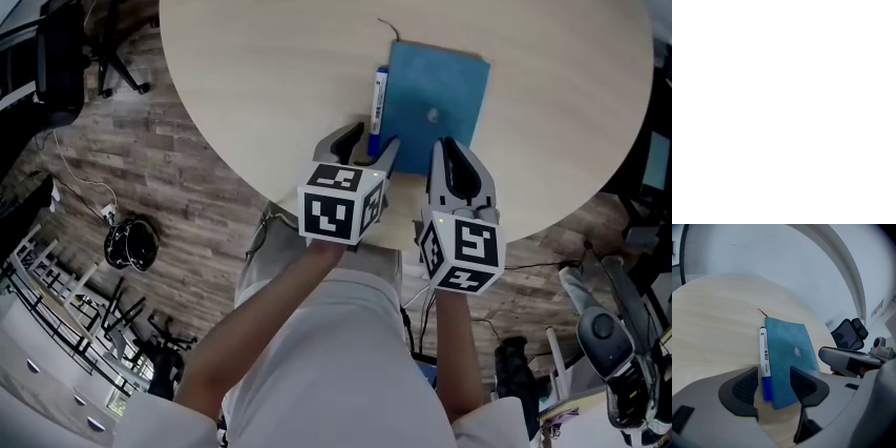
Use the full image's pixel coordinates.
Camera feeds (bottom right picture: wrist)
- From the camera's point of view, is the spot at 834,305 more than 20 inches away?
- yes
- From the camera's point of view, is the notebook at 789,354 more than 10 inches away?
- no
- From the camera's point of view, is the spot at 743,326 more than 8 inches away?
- no
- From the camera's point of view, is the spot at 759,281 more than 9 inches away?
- yes
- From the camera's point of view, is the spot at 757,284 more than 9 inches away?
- yes
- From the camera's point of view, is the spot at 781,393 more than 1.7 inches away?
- yes
